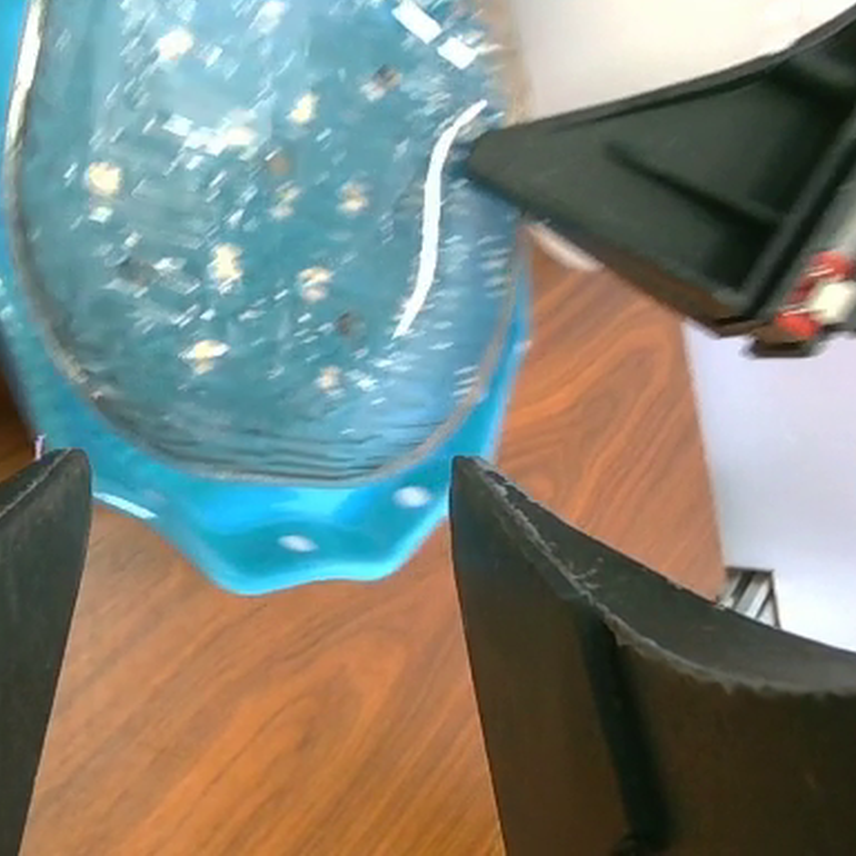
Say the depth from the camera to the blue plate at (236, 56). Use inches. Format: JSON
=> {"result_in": 8.7}
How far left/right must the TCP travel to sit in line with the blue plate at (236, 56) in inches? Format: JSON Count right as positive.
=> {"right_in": -0.4}
